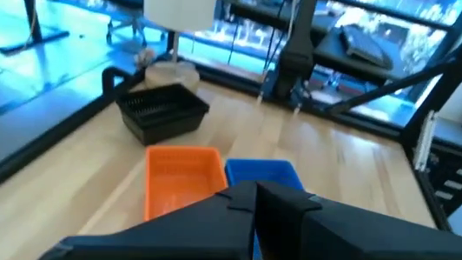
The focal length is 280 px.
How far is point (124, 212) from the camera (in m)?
0.421
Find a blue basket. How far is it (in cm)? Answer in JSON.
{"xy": [244, 169], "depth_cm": 46.1}
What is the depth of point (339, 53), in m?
1.085
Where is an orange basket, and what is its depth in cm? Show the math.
Position in the image: (186, 176)
Edges: (146, 183), (227, 183)
Apparent size = 227 - 146 = 81 px
Physical size ≈ 13.4 cm
Depth = focal length · physical size / apparent size = 280 · 13.4 / 81 = 46.3 cm
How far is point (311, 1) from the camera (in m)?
0.715
